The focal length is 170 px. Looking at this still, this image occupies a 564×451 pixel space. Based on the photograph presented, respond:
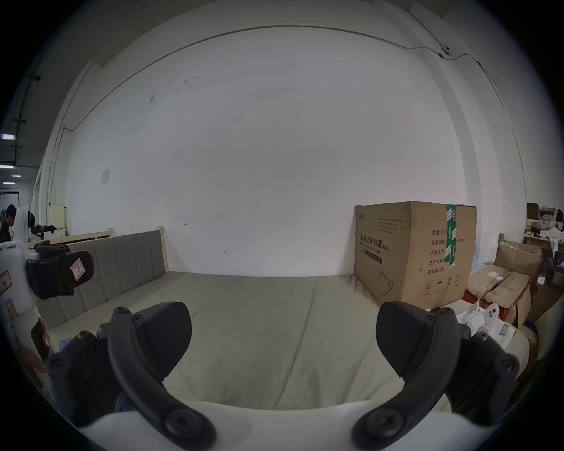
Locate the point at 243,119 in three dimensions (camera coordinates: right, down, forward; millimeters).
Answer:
(-293, -811, 1094)

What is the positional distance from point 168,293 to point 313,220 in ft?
3.436

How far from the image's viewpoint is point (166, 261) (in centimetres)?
119.7

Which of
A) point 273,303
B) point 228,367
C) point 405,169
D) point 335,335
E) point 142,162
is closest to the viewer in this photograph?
point 228,367

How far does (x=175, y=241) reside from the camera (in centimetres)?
119.0

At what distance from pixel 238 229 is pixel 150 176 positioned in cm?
100.0

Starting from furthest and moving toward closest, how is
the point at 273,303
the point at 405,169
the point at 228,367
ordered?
the point at 405,169
the point at 273,303
the point at 228,367

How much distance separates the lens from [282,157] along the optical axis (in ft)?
3.623

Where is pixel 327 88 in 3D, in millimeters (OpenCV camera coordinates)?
(378, -1126, 1032)

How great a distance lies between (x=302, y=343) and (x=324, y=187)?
37.26 inches

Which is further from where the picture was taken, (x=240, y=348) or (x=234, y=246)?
(x=234, y=246)

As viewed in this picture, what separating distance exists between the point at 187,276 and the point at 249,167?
93.9 cm

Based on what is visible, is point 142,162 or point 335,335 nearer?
point 335,335

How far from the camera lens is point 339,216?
1117mm

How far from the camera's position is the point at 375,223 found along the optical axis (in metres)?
0.805

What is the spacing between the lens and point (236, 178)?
113.1 cm

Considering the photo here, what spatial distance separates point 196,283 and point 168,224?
585mm

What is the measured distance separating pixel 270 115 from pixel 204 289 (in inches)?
51.11

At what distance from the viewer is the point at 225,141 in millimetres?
1113

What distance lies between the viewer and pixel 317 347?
1.491ft

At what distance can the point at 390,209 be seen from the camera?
643 millimetres

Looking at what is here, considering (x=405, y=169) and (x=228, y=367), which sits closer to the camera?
(x=228, y=367)

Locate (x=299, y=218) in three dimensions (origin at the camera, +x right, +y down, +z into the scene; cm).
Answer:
(12.2, -5.1, 113.2)
